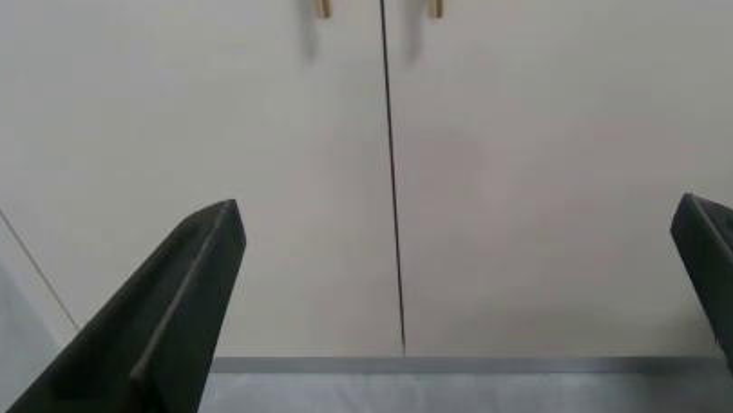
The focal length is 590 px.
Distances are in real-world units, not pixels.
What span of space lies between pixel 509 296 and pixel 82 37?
46.6cm

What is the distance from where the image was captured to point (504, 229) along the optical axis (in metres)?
0.574

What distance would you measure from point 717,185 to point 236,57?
440 mm

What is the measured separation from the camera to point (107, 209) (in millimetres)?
588

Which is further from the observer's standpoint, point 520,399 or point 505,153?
point 520,399

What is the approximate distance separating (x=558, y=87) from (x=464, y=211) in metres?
0.148

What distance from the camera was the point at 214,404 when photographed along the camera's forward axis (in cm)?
78.6

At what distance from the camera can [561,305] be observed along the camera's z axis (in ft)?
2.110

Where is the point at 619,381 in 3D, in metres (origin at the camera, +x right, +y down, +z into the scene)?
(0.342, 0.235, 0.757)

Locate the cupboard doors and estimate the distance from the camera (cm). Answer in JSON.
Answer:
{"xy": [377, 109], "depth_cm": 49.5}

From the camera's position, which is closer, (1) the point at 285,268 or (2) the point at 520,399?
(1) the point at 285,268

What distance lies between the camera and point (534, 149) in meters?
0.511

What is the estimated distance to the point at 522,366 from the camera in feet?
2.547

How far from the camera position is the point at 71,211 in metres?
0.591

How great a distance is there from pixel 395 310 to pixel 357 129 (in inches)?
9.45

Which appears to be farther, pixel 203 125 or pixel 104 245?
pixel 104 245

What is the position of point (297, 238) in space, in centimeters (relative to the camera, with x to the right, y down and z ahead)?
(-6.8, 3.2, 59.7)

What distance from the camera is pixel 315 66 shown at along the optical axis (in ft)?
1.557
